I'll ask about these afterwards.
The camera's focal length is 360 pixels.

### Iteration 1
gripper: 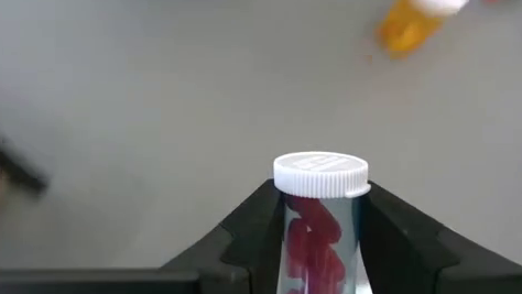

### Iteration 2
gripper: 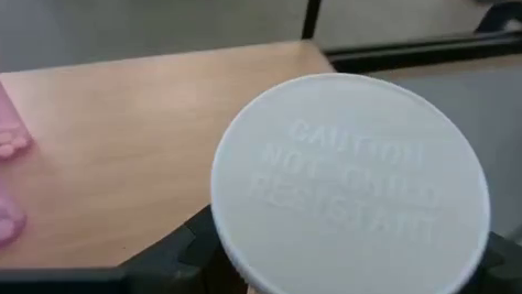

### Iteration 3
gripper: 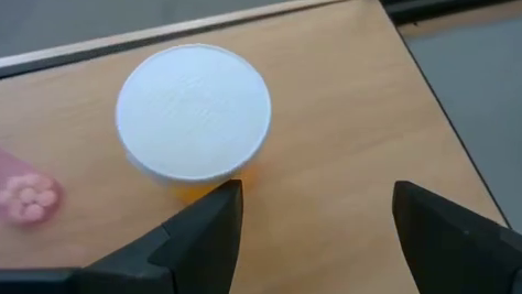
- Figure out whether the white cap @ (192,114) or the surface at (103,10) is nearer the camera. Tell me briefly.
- I'd say the white cap @ (192,114).
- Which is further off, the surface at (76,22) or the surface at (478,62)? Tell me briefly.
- The surface at (76,22) is the farther one.
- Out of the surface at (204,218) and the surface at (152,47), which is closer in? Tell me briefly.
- The surface at (204,218) is the nearer one.
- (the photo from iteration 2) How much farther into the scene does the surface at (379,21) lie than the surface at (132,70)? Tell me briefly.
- Roughly 168 cm.
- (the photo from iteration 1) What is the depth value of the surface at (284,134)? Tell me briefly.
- Maybe 27 cm.
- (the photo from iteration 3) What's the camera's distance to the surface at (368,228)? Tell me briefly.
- 17 cm from the camera.
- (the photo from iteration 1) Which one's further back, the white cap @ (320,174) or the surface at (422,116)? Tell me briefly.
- That would be the surface at (422,116).
